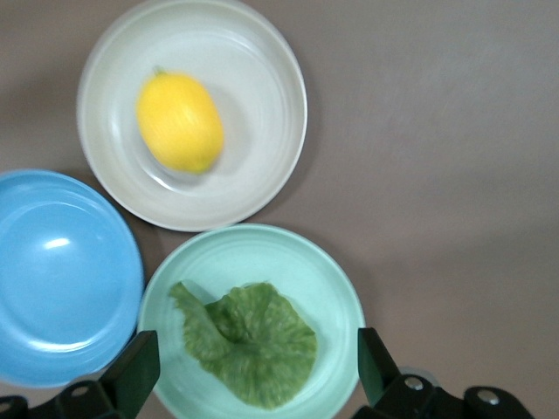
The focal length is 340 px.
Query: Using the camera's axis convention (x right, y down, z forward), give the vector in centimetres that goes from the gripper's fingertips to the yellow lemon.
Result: (-6.3, -12.4, 8.0)
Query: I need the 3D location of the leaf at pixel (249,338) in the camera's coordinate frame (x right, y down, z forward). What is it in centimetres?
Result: (-2.7, 10.9, 28.7)
